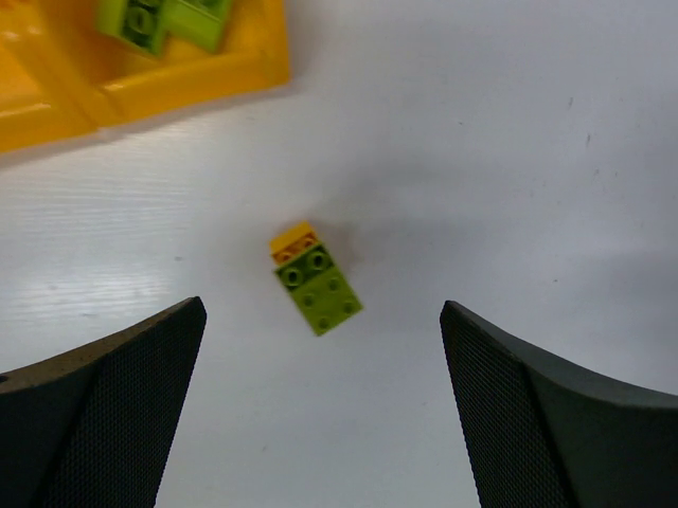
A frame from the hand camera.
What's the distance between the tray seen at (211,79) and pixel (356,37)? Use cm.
11.0 cm
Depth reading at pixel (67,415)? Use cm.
7.6 cm
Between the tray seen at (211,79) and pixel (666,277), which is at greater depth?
pixel (666,277)
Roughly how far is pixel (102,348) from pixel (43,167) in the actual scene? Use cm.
23.8 cm
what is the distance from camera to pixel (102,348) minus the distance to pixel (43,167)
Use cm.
-17.6 cm
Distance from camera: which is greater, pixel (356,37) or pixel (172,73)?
pixel (356,37)
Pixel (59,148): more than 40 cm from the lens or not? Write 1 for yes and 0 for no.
0
